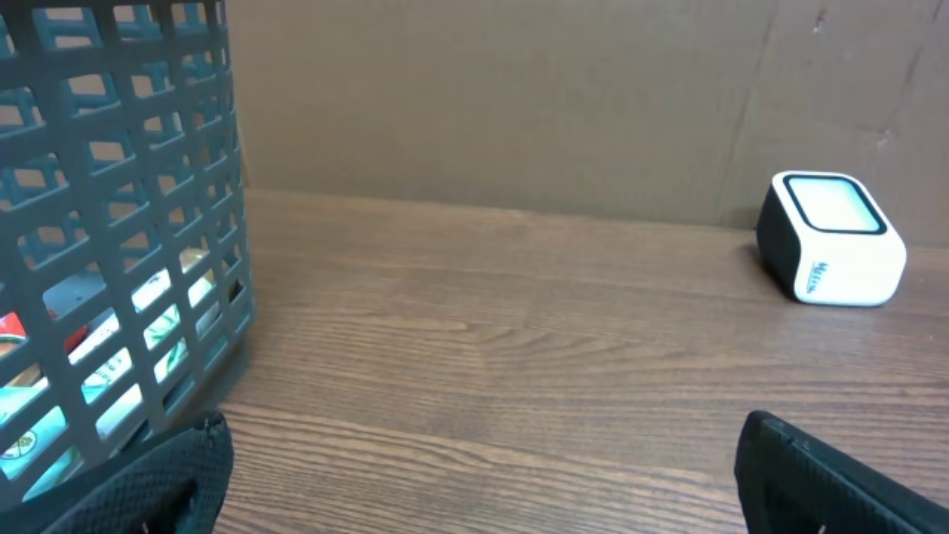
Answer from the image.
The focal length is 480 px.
The fingertips would draw level with the basket at (126, 260) after a forward move of 0.130 m.
The horizontal offset in the image from the tool tip to the basket at (126, 260) is 0.163 m to the left.
